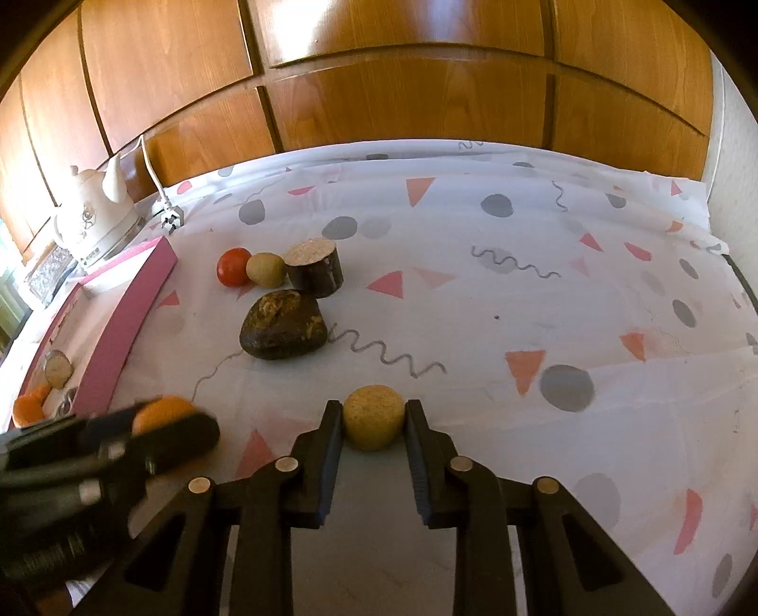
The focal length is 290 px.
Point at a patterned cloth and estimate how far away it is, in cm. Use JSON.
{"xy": [545, 308], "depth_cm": 15.3}
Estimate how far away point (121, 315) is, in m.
0.165
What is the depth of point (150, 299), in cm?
20.0
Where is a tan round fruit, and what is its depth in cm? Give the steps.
Location: (374, 423)
Endpoints: (343, 418), (404, 418)
Span in the image = 404 - 343 = 61 px
Real span ≈ 2.3 cm
Distance = focal length × real span / span in the image = 290 × 2.3 / 61 = 10.9 cm
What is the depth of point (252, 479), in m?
0.069
